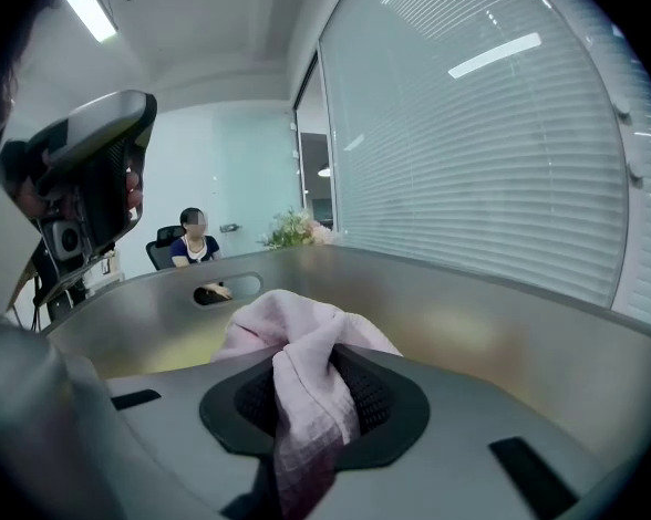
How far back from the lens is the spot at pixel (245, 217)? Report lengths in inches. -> 67.0 inches from the camera.
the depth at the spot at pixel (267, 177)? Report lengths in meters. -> The depth is 1.684 meters.
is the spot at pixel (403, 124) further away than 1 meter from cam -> Nope
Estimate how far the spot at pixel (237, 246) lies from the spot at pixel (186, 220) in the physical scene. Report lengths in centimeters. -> The distance is about 69.9 centimeters.
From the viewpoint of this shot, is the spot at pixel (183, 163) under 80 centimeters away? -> Nope
